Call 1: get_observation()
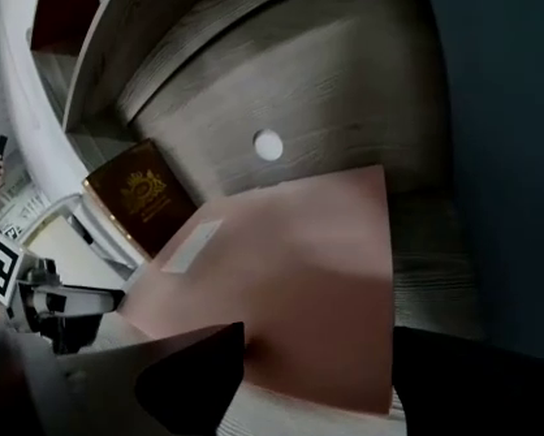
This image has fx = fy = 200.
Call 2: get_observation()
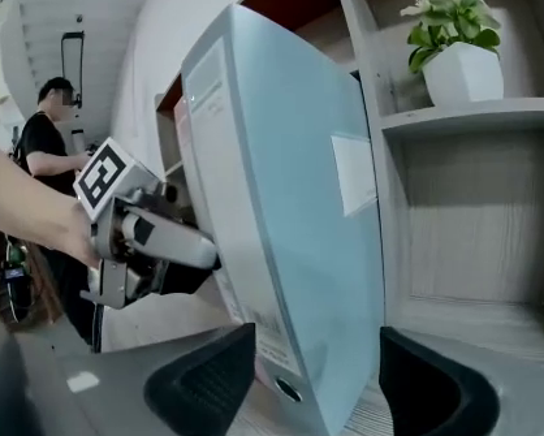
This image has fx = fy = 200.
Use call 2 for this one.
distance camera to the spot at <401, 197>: 0.217 m
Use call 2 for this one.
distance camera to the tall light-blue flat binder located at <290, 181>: 0.099 m
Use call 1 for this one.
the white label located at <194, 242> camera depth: 0.201 m
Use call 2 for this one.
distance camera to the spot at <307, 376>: 0.101 m
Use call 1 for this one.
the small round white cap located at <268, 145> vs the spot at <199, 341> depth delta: 0.228 m
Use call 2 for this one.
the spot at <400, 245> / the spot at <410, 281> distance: 0.122 m
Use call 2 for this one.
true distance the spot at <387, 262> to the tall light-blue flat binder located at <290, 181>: 0.158 m
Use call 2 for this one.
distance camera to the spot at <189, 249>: 0.143 m
